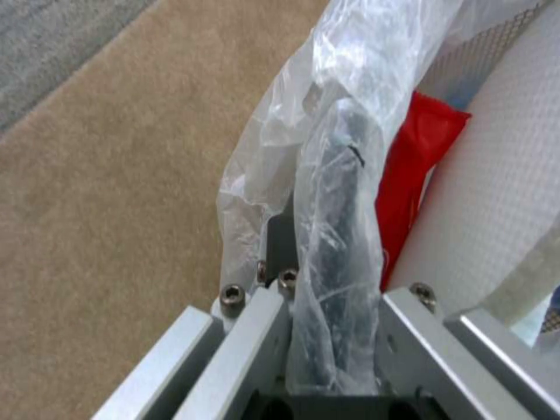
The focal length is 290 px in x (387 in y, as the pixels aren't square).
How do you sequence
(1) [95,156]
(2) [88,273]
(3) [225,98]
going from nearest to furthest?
1. (2) [88,273]
2. (1) [95,156]
3. (3) [225,98]

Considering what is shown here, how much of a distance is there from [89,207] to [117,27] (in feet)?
0.930

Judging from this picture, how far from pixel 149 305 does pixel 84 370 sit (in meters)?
0.086

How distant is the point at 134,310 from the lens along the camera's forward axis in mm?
369

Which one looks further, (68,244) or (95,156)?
(95,156)

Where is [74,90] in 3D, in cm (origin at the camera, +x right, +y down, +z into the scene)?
(-32.4, -14.3, 44.6)

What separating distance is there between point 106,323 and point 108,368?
40mm

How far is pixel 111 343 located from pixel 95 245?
101 mm

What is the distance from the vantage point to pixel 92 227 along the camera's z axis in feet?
1.262

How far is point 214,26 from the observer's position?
617mm

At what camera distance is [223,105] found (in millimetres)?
549

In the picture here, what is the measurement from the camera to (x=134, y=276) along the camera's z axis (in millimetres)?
383

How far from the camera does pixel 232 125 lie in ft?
1.770

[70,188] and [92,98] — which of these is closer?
[70,188]

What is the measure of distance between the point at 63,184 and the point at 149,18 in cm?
30.7

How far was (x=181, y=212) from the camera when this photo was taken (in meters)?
0.440

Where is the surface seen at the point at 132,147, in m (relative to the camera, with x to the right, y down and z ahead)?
(-0.233, -0.076, 0.448)

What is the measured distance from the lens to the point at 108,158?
0.427 metres

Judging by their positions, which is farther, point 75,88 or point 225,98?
point 225,98

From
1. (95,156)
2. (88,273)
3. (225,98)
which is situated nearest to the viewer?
(88,273)

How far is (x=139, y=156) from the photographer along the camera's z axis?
1.467ft

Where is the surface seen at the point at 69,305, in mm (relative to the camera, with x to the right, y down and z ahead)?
(-256, 85, 345)

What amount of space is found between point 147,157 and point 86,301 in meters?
0.181
